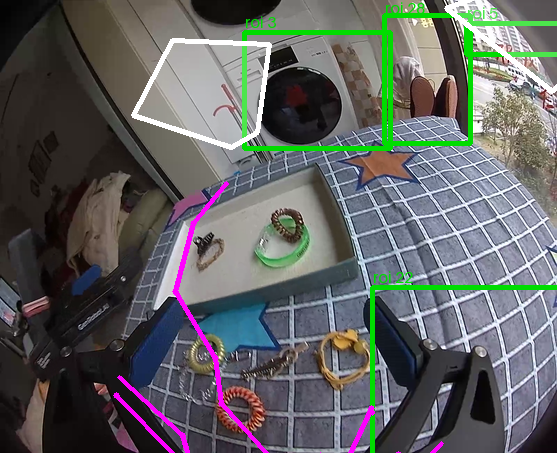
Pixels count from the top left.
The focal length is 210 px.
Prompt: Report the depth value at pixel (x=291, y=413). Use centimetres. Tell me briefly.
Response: Maybe 14.7 centimetres.

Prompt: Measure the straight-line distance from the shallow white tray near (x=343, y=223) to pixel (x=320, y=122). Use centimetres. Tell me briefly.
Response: ~111.9 centimetres

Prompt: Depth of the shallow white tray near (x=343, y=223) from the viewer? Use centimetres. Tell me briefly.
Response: That's 23.8 centimetres.

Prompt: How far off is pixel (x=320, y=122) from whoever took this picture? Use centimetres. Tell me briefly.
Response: 111.4 centimetres.

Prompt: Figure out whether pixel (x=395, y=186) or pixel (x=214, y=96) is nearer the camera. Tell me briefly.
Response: Pixel (x=395, y=186) is nearer.

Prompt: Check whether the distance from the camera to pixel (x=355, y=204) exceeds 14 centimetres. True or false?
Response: True.

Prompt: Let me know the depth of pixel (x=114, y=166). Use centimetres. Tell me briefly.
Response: 114.1 centimetres.

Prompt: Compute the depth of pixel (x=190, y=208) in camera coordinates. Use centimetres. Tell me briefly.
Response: The camera is 52.2 centimetres from pixel (x=190, y=208).

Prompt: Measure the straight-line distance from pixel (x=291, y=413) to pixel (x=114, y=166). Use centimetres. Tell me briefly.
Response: It comes to 164.7 centimetres.

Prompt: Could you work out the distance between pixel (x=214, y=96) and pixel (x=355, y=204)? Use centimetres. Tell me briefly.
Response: About 116.4 centimetres, straight-line.

